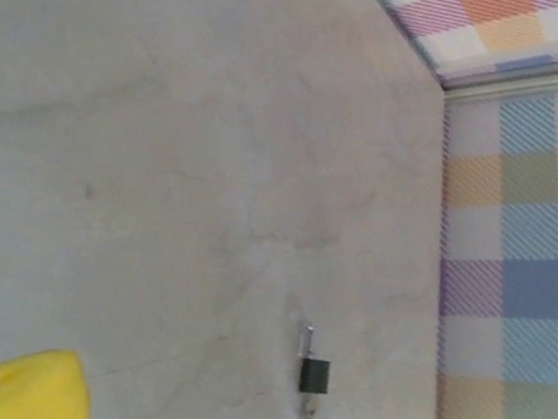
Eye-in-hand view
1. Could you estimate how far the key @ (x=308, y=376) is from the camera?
50.0 centimeters
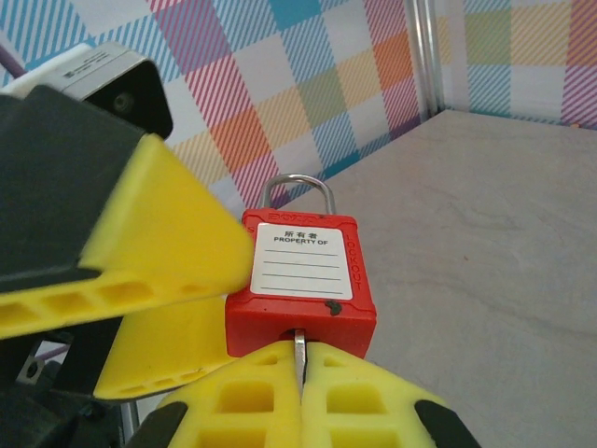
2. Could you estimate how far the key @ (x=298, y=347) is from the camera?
8.4 centimeters
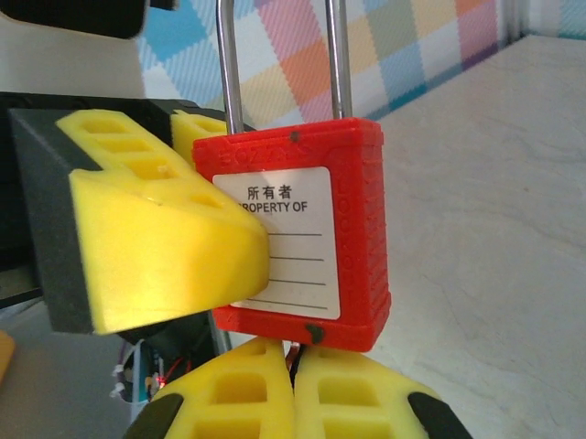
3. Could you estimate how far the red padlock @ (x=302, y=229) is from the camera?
7.0 centimeters
